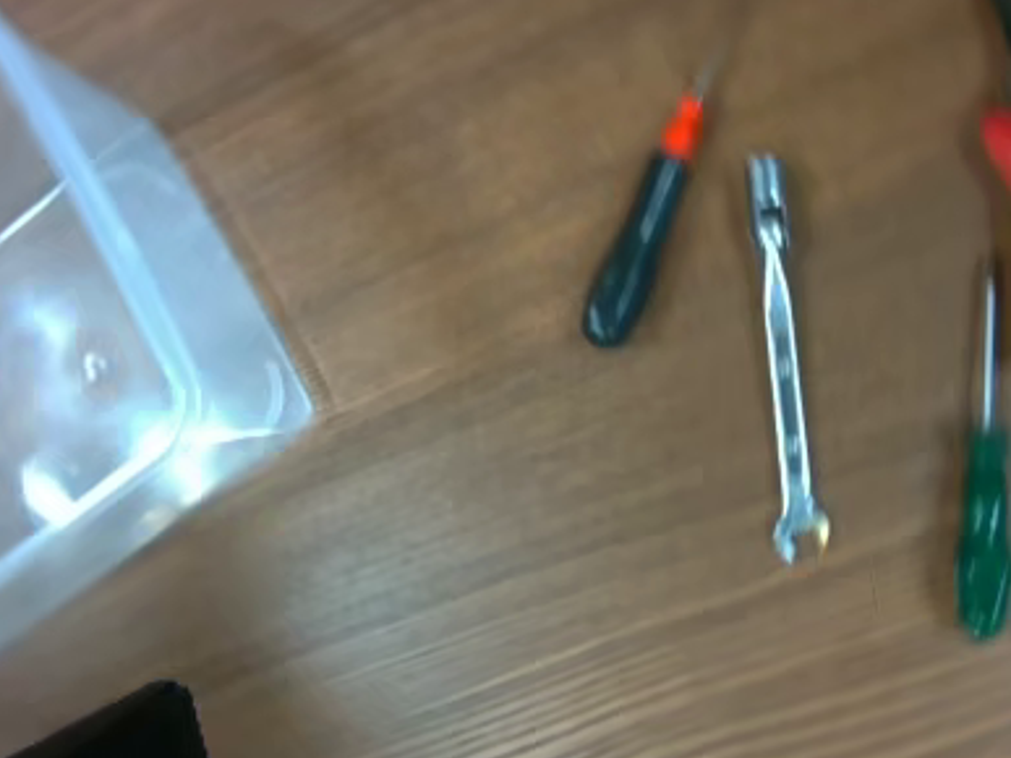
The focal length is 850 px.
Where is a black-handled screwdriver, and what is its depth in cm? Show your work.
Pixel: (623, 288)
Edges: (598, 346), (713, 58)
Span in the image = √((713 − 598)² + (346 − 58)²) = 310 px
True span ≈ 12.4 cm
Depth = focal length × true span ÷ span in the image = 850 × 12.4 ÷ 310 = 34.0 cm
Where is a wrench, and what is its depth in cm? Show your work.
Pixel: (803, 524)
Edges: (774, 159), (802, 537)
Span in the image = √((802 − 774)² + (537 − 159)²) = 379 px
True span ≈ 14.1 cm
Depth = focal length × true span ÷ span in the image = 850 × 14.1 ÷ 379 = 31.6 cm
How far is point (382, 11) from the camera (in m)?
0.358
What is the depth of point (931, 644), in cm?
31.1
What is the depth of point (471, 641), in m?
0.343
